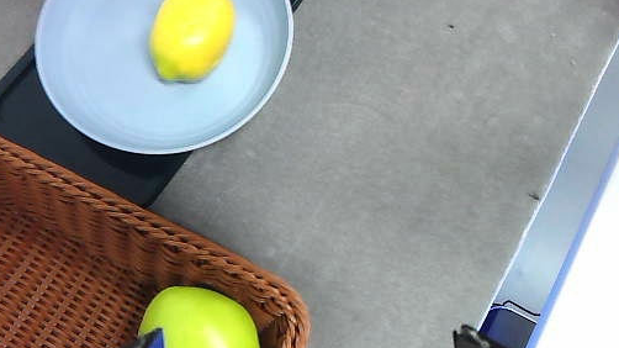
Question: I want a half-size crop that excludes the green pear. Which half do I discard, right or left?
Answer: Left

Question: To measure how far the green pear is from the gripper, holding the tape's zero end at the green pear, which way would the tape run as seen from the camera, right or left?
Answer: Right

